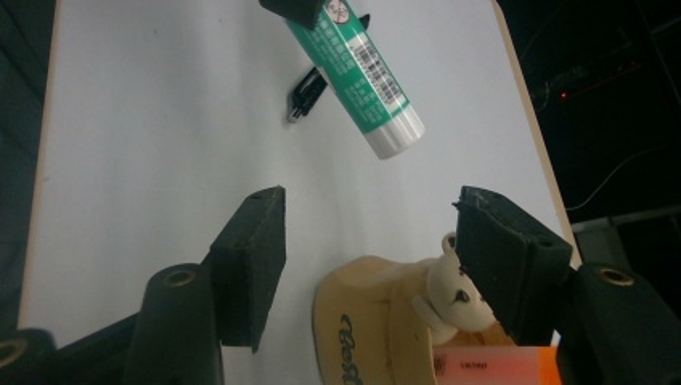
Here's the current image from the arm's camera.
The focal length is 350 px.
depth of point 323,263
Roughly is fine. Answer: 8 in.
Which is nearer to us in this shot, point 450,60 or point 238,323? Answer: Point 238,323.
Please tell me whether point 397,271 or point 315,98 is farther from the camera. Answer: Point 315,98.
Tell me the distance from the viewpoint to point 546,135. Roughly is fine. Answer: 62 in.
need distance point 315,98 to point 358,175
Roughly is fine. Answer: 2 in.
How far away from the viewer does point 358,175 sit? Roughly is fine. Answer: 9 in.
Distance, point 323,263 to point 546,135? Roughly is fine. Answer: 66 in.
